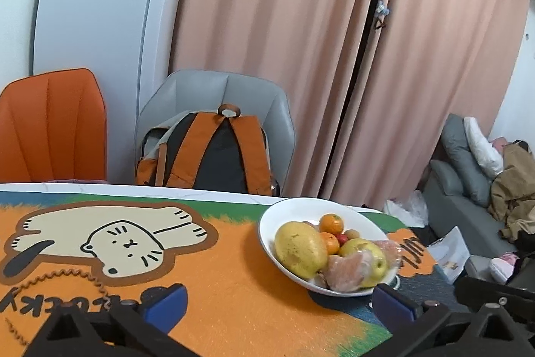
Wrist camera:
Q1. I want to know how far the orange-and-black backpack at (x=208, y=152) is from the large yellow fruit at (x=299, y=248). No need to be exact. Don't use digits.
A1. four hundred fifty-three millimetres

Q2. From this photo, how wide is the large yellow fruit at (x=299, y=248)? No need to be exact. Don't use digits.
A2. seventy-four millimetres

Q3. How far does the camera sit from the white bowl at (x=268, y=216)? No need to be exact. Don't use digits.
A3. four hundred millimetres

Q4. Tell me the distance between the sofa at (x=469, y=201) and the white bowl at (x=268, y=216). No need to be exact. Don't use digits.
A4. one thousand eight hundred seventy-three millimetres

Q5. Estimate the distance from the camera to the large yellow fruit at (x=299, y=248). No need to be exact. Don't use digits.
A5. three hundred twenty-six millimetres

